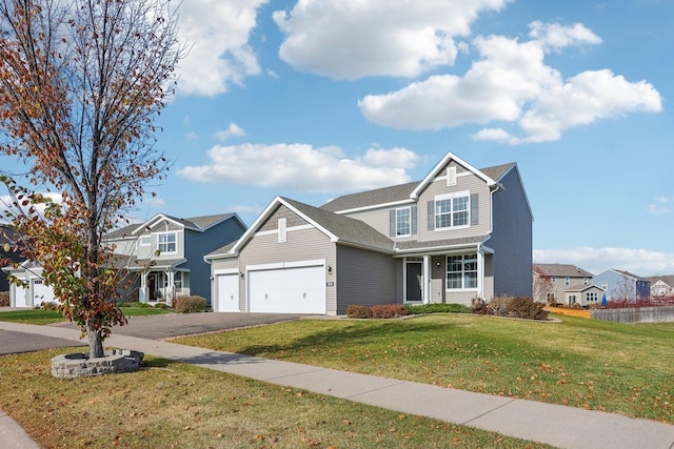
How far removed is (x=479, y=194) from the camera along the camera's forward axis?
2458 centimetres

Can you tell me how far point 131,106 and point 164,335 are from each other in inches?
320

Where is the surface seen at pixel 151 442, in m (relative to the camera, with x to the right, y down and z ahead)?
(-2.18, 2.55, 5.93)

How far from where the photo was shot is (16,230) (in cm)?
1021

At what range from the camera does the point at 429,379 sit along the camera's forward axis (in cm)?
913

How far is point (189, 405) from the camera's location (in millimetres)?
7359

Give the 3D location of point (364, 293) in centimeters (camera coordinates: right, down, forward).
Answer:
(136, 338, 2459)

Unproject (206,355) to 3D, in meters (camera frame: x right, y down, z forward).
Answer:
(-3.12, 3.15, 12.13)

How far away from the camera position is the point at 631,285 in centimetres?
6475

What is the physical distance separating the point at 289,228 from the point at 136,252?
72.4 feet

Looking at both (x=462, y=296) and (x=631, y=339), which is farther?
(x=462, y=296)

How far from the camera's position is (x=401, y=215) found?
2816cm

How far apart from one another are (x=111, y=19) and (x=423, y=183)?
18.3 metres

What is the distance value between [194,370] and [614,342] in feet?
37.8

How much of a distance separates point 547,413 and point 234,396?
450 cm

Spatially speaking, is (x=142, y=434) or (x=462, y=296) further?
(x=462, y=296)

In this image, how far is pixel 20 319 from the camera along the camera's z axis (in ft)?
78.8

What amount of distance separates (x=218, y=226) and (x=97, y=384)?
3263 cm

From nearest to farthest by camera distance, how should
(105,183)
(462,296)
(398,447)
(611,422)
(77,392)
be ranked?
(398,447) → (611,422) → (77,392) → (105,183) → (462,296)

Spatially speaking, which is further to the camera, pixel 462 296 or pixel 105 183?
pixel 462 296

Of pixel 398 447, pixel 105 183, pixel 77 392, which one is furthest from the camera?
pixel 105 183

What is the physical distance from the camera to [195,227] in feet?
127

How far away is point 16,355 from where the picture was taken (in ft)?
41.5
